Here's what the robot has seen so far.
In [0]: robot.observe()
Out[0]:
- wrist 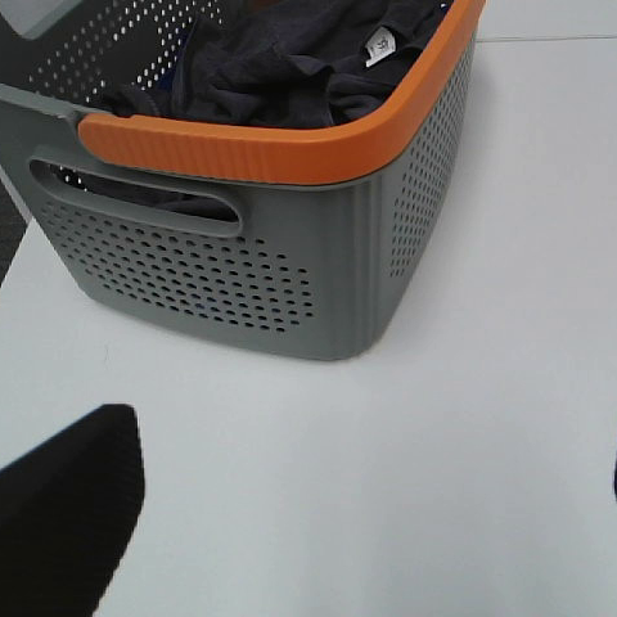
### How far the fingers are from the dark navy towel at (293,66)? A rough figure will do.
42 cm away.

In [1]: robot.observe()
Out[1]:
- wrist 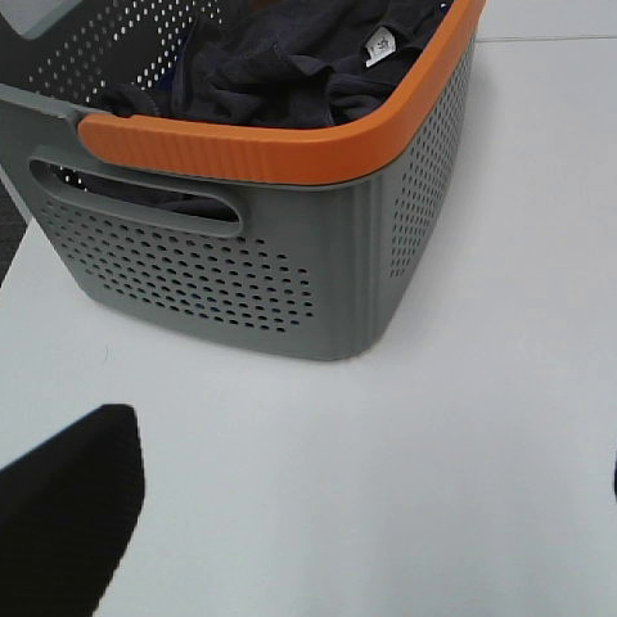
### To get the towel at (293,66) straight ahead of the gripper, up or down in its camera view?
Up, in the camera frame.

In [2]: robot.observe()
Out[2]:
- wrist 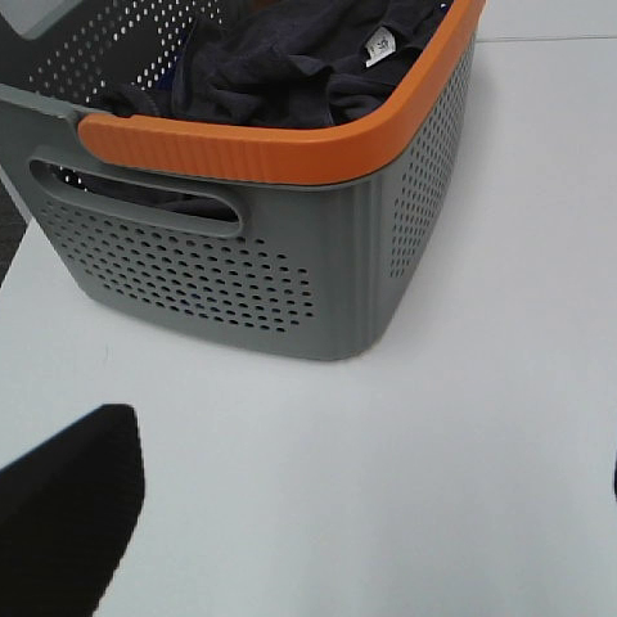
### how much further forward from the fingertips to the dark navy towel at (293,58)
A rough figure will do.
Approx. 41 cm.

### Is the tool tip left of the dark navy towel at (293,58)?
nope

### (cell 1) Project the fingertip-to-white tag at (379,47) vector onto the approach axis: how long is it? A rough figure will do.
Around 43 cm forward.

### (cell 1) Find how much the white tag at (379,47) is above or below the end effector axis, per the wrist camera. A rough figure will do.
Jog 7 cm up.

